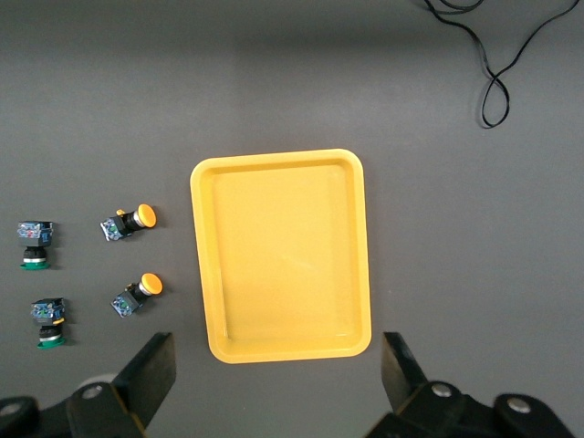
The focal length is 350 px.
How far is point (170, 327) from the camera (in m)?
0.602
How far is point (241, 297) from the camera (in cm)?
59.1
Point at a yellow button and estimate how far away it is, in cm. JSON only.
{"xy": [151, 282], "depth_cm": 57.1}
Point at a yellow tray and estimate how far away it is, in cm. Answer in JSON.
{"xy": [280, 230], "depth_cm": 57.7}
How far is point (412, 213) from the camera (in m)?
0.572
